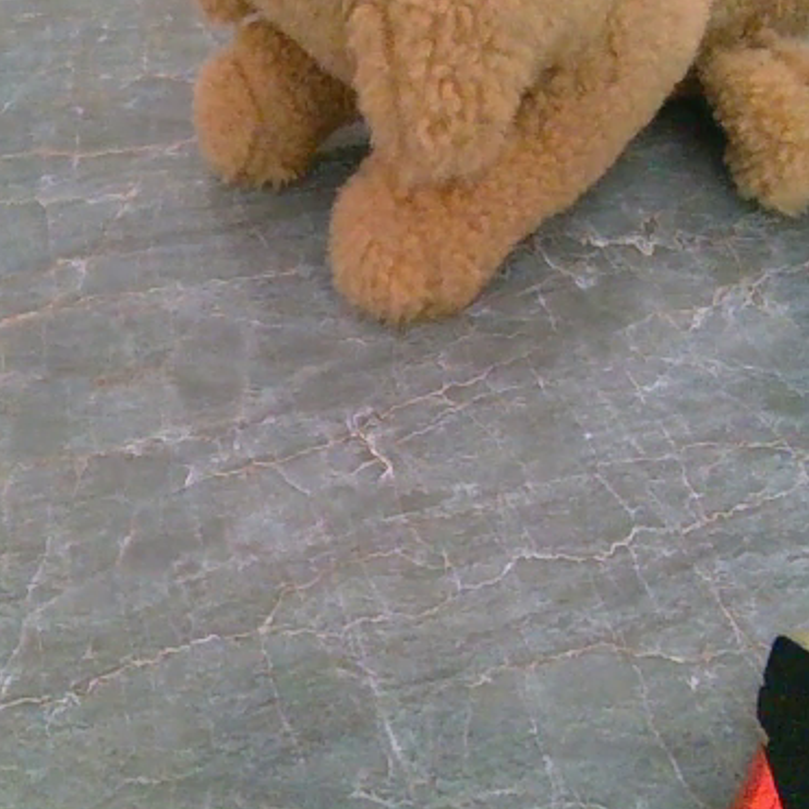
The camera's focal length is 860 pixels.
Prompt: Please find the distance between the brown plush toy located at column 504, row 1 and the gripper's fingertips.
Response: About 14 cm.

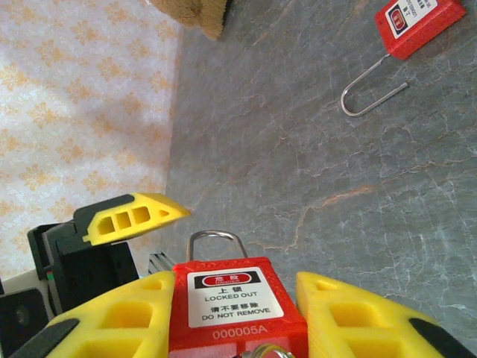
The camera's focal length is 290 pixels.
Prompt: Please find the distance between the red rectangular padlock located at column 234, row 307 and the gripper's fingertips.
Response: About 1 cm.

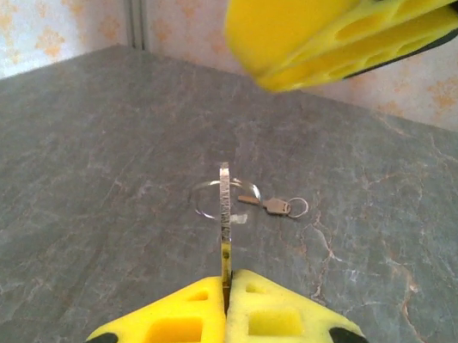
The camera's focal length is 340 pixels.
Prompt: Please find the distance between the key located at column 277, row 207 and the gripper's fingertips.
Response: About 24 cm.

